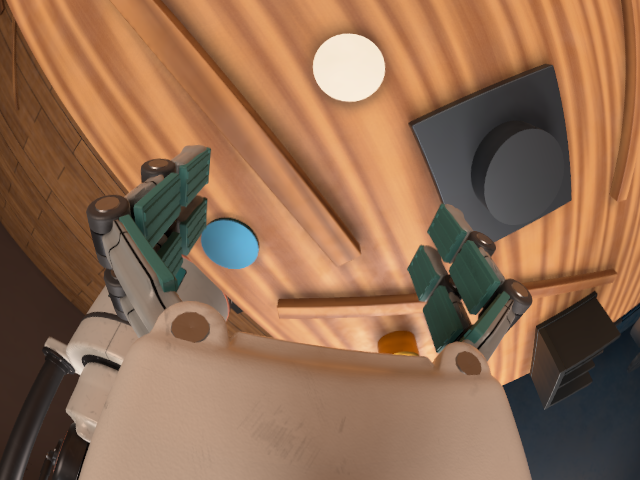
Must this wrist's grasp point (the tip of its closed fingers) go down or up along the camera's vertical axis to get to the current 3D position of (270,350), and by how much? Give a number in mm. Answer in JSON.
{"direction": "down", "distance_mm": 36}

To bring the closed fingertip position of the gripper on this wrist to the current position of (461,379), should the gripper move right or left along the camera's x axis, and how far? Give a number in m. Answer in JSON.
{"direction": "right", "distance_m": 0.031}

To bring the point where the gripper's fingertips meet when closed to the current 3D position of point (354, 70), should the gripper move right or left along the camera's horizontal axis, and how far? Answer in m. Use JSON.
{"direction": "right", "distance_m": 0.036}

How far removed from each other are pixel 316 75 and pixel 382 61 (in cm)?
7.2

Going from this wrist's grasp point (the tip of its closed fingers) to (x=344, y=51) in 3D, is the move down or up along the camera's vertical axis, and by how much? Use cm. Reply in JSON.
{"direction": "up", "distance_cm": 18.1}

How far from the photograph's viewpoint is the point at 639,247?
1.326ft

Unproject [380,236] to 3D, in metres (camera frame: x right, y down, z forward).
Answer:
(0.085, -0.005, 0.398)

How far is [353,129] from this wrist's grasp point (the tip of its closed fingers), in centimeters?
20.3

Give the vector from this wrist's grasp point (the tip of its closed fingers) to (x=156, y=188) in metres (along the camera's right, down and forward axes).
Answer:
(-0.057, -0.004, -0.061)

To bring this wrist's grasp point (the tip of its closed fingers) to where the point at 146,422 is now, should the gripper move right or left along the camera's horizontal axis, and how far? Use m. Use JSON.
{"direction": "left", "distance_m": 0.026}

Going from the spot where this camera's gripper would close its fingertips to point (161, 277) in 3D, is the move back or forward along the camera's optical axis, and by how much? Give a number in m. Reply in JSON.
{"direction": "back", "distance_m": 0.090}

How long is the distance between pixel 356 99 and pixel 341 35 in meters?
0.073

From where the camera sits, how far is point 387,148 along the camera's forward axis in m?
0.324

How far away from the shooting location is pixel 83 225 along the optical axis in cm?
136.3

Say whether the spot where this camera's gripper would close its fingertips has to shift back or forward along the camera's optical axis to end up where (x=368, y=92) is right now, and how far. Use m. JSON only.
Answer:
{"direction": "forward", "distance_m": 0.128}

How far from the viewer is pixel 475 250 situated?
109 mm

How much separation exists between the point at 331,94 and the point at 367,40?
0.072 m

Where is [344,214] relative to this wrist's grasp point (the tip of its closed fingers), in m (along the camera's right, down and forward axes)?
(0.032, -0.020, 0.230)

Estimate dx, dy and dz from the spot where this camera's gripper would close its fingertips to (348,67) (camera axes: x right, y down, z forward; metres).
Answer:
(0.029, -0.166, 0.113)

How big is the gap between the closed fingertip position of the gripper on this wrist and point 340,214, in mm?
233
